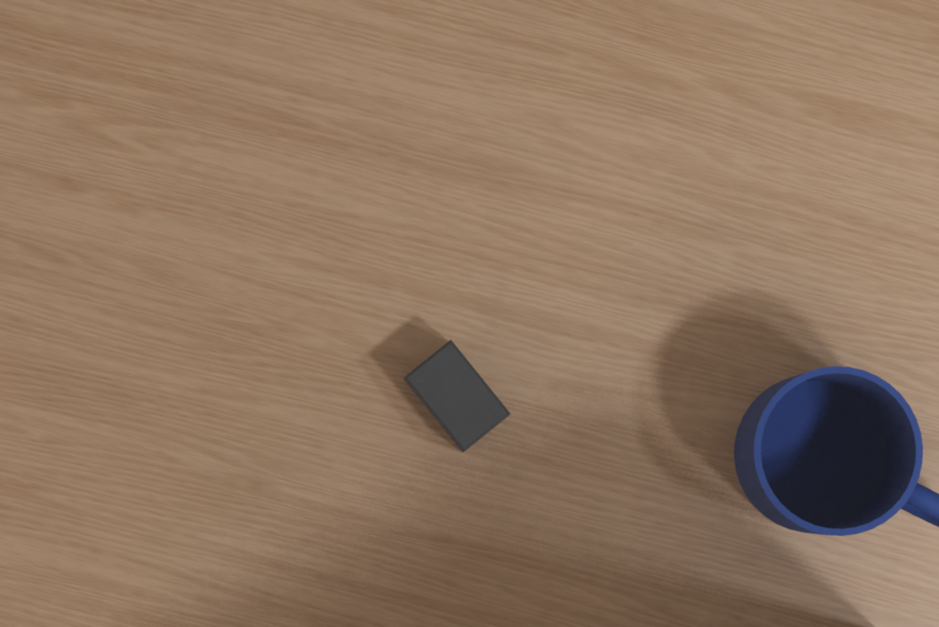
Camera-to-point (918,501) range? Answer: 133 centimeters
Find the depth of the block at (456,396). Answer: 137 centimeters
Taking 80 centimeters as the threshold, is point (866,462) beyond it from the camera? (yes/no) Answer: yes
